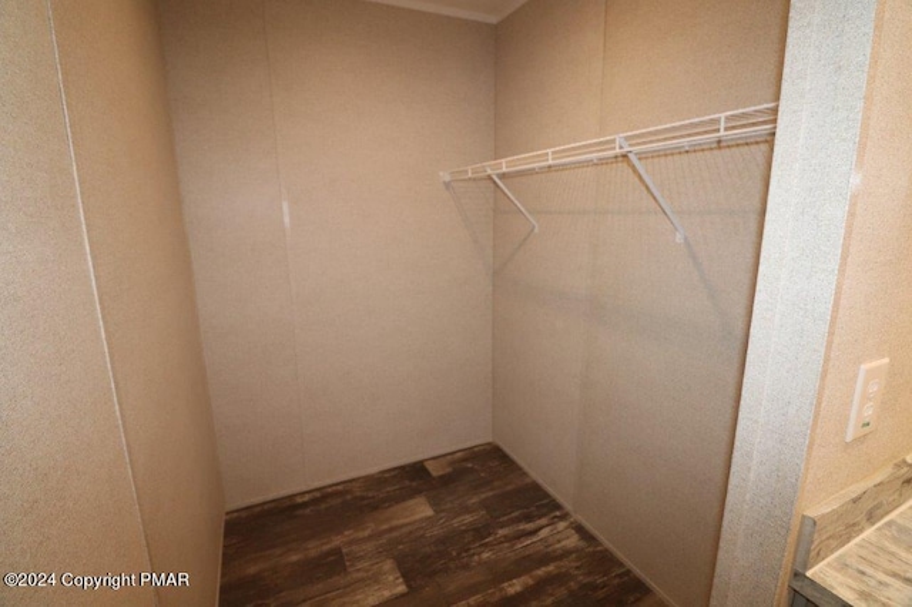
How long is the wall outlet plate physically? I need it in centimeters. ~13.1 cm
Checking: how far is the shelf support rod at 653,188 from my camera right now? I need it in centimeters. ~117.9 cm
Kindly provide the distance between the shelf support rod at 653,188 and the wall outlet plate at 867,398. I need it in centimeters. ~65.2 cm
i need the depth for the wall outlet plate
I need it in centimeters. ~69.9 cm
